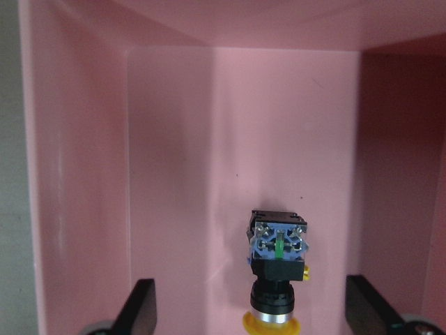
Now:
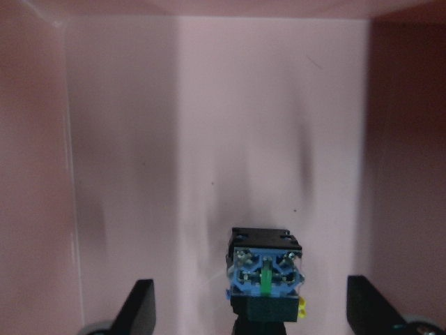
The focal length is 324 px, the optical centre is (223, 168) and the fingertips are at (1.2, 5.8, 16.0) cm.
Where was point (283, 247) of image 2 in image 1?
[292, 222]
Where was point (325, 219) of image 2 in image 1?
[325, 205]
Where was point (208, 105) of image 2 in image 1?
[235, 115]
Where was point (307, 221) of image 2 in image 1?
[311, 206]
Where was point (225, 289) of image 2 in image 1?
[246, 258]
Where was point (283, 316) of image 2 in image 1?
[292, 276]
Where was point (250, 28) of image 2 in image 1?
[269, 57]
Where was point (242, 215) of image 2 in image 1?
[260, 201]
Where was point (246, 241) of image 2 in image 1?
[264, 218]
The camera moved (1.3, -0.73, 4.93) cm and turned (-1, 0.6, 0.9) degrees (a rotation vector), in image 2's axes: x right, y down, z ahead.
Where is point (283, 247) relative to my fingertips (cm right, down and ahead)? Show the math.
In image 1: (292, 222)
Lens distortion: small
Corrected for the turn = (292, 222) rotated by (1, -0.6, -0.9) degrees = (289, 215)
Disparity in y = 215 - 247 = -32 px
Pixels from centre = 215 - 168 = 47 px
Depth = (focal length * move down - pixels from centre * move ahead) / disparity = (324 * (-0.73) - 47 * 4.93) / (-32) = (-236.52 - 231.71) / (-32) = -468.23 / (-32) = 14.6 cm
Right of the camera = (x - centre x) * depth / focal length = (283 - 223) * 14.6 / 324 = 2.7 cm
Down from the camera = (y - centre y) * depth / focal length = (247 - 168) * 14.6 / 324 = 3.6 cm
Offset = (right, down, depth) - fingertips = (2.7, 3.6, 14.6) - (1.2, 5.8, 16.0) = (1.5, -2.2, -1.4) cm
Between the fingers? no
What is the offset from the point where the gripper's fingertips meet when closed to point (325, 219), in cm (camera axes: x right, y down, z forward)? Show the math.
In image 1: (325, 205)
Lens distortion: small
Corrected for the turn = (325, 205) rotated by (1, -0.6, -0.9) degrees = (322, 198)
Disparity in y = 198 - 219 = -21 px
Pixels from centre = 198 - 168 = 30 px
Depth = (focal length * move down - pixels from centre * move ahead) / disparity = (324 * (-0.73) - 30 * 4.93) / (-21) = (-236.52 - 147.9) / (-21) = -384.42 / (-21) = 18.3 cm
Right of the camera = (x - centre x) * depth / focal length = (325 - 223) * 18.3 / 324 = 5.8 cm
Down from the camera = (y - centre y) * depth / focal length = (219 - 168) * 18.3 / 324 = 2.9 cm
Offset = (right, down, depth) - fingertips = (5.8, 2.9, 18.3) - (1.2, 5.8, 16.0) = (4.6, -2.9, 2.3) cm
Between the fingers? no
